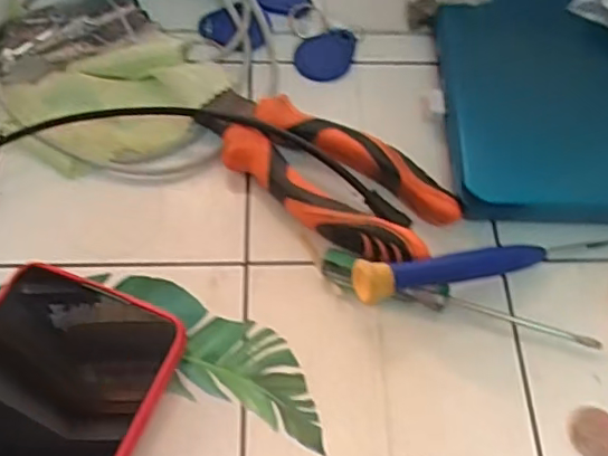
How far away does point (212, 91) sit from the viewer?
1.016 ft

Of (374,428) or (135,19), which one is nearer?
(374,428)

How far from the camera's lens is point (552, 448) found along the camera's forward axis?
247mm

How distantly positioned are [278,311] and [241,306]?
16mm

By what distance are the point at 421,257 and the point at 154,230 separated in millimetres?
116

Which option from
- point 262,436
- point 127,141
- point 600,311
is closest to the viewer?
point 262,436

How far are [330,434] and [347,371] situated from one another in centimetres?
2.5

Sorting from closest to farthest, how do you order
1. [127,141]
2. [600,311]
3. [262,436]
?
[262,436] → [600,311] → [127,141]

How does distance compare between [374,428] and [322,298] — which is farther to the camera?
[322,298]

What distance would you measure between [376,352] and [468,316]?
4.3 centimetres

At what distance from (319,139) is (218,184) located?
0.051m

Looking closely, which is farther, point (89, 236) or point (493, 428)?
point (89, 236)

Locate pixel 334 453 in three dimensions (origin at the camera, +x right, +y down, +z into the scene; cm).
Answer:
(1.2, 8.5, 24.4)

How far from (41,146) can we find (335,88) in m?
0.146

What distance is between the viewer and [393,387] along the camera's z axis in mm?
258

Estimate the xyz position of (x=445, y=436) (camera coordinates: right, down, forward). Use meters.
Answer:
(0.054, 0.080, 0.249)

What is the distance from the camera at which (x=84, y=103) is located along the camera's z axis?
1.020 ft

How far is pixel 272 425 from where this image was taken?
0.249 m

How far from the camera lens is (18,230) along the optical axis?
0.931ft

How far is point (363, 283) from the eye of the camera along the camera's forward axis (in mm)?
249

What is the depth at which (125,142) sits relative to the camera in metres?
0.306

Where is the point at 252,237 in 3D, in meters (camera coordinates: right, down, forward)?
(-0.023, 0.004, 0.289)

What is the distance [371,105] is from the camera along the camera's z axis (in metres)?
0.331
